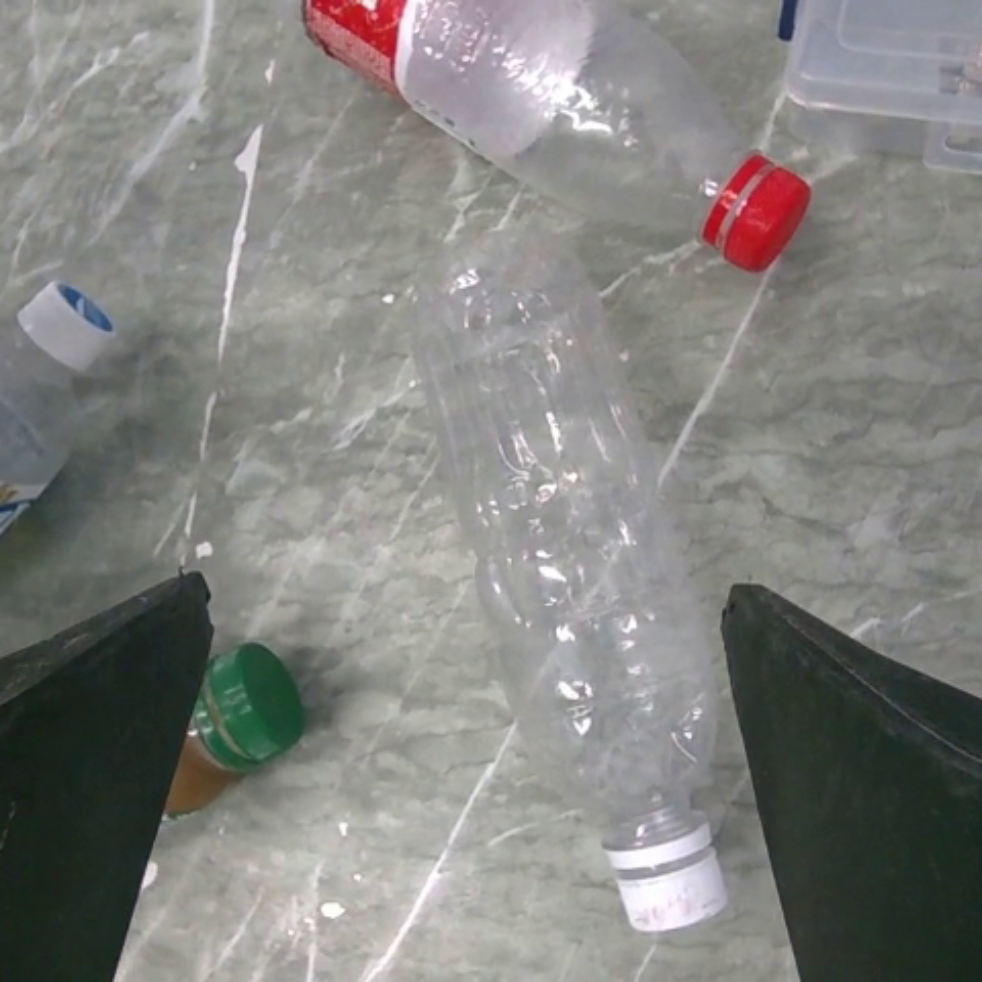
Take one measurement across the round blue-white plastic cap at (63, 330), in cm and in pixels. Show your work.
True size ~ 2.5 cm
Edge pixels: (45, 349), (93, 301)
Apparent size = sqrt((93 - 45)**2 + (349 - 301)**2) = 68 px
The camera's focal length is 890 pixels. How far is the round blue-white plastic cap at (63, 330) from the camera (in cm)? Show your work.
Depth = focal length * true size / apparent size = 890 * 2.5 / 68 = 32.7 cm
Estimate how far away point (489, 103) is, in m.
0.305
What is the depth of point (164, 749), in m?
0.131
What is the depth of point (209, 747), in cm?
29.2
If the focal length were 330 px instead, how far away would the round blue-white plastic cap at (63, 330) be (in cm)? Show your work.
Depth = focal length * true size / apparent size = 330 * 2.5 / 68 = 12.1 cm
